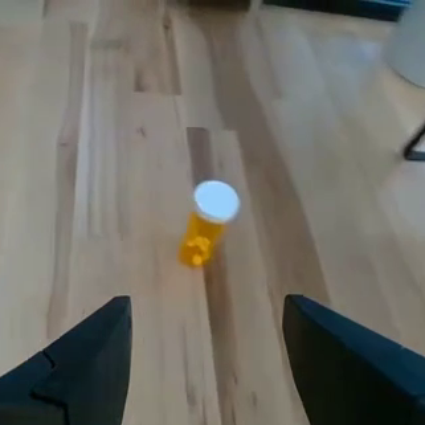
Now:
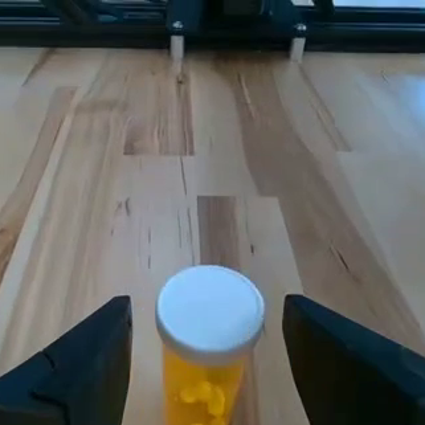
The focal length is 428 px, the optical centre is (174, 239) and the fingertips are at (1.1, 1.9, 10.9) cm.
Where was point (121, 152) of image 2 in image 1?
[132, 89]
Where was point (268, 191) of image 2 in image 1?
[230, 126]
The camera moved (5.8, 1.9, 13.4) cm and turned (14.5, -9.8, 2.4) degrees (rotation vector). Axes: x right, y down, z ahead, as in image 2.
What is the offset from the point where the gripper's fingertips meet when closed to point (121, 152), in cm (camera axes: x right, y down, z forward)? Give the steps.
In image 1: (132, 89)
Lens distortion: small
Without the rotation = (132, 89) rotated by (-14.5, 9.8, -2.4) degrees = (202, 204)
Disparity in x = 202 - 121 = 81 px
Pixels from centre = 202 - 174 = 28 px
Depth = (focal length * move right - pixels from centre * move ahead) / disparity = (428 * 5.8 - 28 * 13.4) / 81 = (2482.4 - 375.2) / 81 = 2107.2 / 81 = 26.0 cm
Right of the camera = (x - centre x) * depth / focal length = (121 - 174) * 26.0 / 428 = -3.2 cm
Down from the camera = (y - centre y) * depth / focal length = (152 - 239) * 26.0 / 428 = -5.3 cm
From the fingertips = (right, down, depth) - fingertips = (-3.2, -5.3, 26.0) - (1.1, 1.9, 10.9) = (-4.3, -7.2, 15.1) cm
If I closed now, would that point be between the fingertips? no
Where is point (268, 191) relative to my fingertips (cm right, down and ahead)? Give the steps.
In image 1: (230, 126)
Lens distortion: small
Without the rotation = (230, 126) rotated by (-14.5, 9.8, -2.4) degrees = (301, 231)
Disparity in y = 231 - 191 = 40 px
Pixels from centre = 231 - 239 = -8 px
Depth = (focal length * move down - pixels from centre * move ahead) / disparity = (428 * 1.9 - (-8) * 13.4) / 40 = (813.2 - (-107.2)) / 40 = 920.4 / 40 = 23.0 cm
Right of the camera = (x - centre x) * depth / focal length = (268 - 174) * 23.0 / 428 = 5.1 cm
Down from the camera = (y - centre y) * depth / focal length = (191 - 239) * 23.0 / 428 = -2.6 cm
From the fingertips = (right, down, depth) - fingertips = (5.1, -2.6, 23.0) - (1.1, 1.9, 10.9) = (4.0, -4.5, 12.1) cm
If I closed now, would that point be between the fingertips? no
